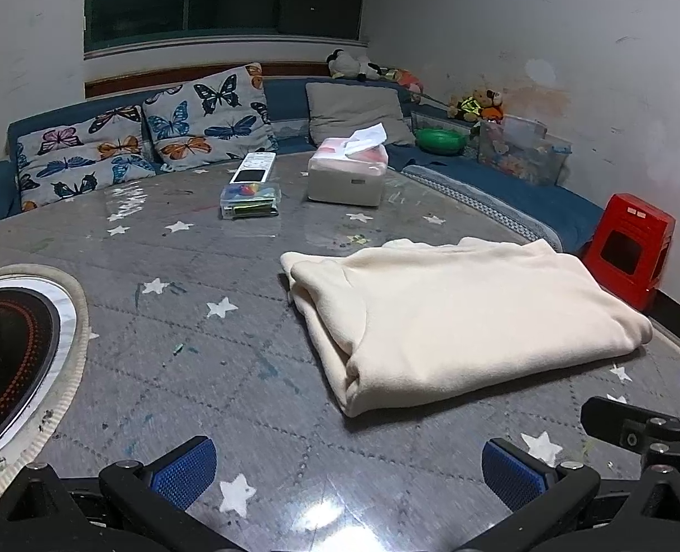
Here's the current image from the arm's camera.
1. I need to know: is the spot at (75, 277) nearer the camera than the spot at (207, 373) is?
No
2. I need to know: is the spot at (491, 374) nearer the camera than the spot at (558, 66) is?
Yes
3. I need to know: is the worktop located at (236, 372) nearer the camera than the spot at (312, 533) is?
No
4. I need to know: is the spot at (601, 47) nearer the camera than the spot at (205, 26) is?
Yes
